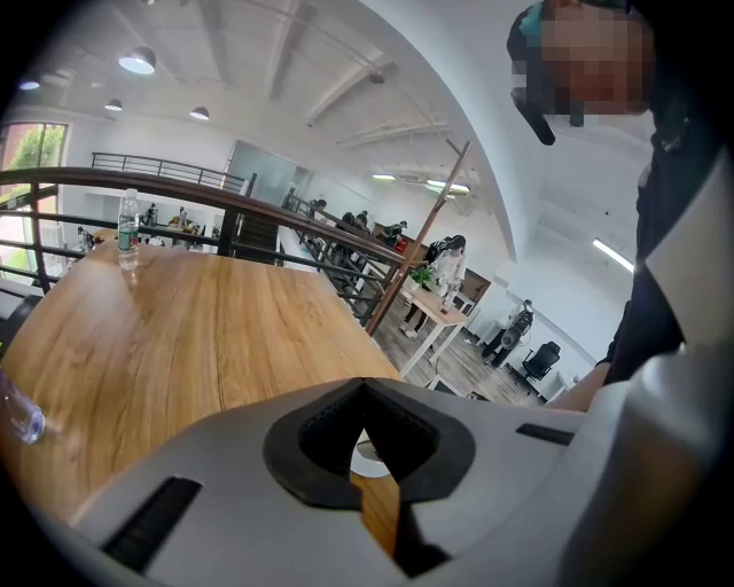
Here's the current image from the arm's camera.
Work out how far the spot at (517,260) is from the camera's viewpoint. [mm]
3009 millimetres, roughly.
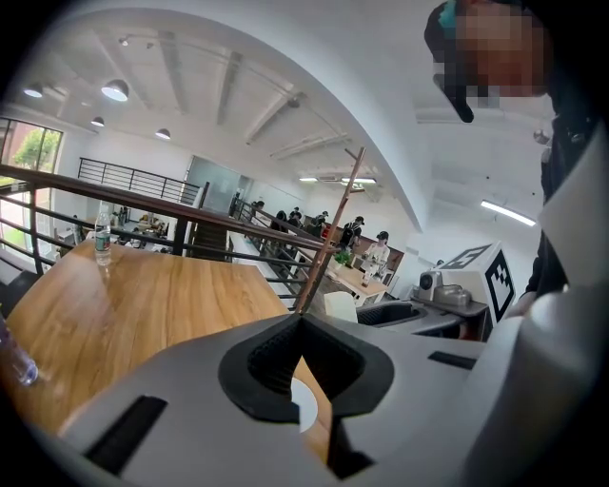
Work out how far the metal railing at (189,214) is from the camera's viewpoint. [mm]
673 millimetres, roughly.
